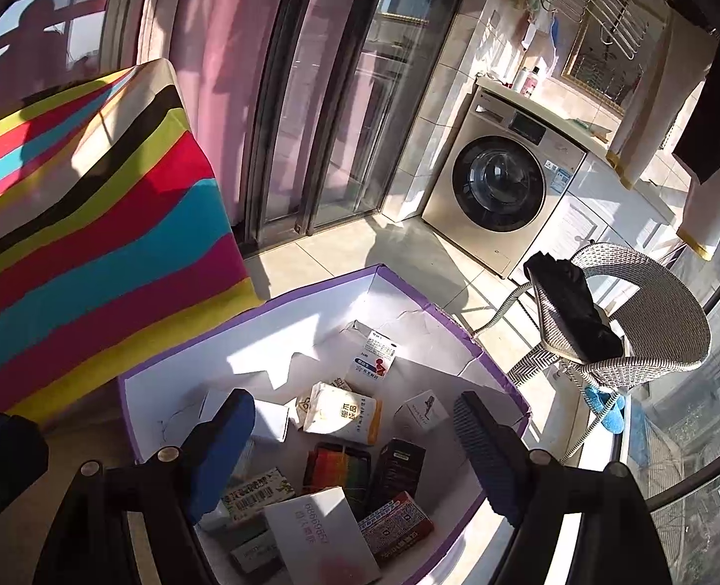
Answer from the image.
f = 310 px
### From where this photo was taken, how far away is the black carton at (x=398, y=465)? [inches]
Roughly 10.4in.

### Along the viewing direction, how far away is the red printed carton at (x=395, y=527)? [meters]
Depth: 0.199m.

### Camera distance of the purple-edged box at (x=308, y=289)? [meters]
0.293m or so.

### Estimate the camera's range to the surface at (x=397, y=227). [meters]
That's 1.604m.

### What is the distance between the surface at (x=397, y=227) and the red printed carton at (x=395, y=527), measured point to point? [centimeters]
Roughly 151.6cm.

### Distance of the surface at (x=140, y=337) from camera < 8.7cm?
nope

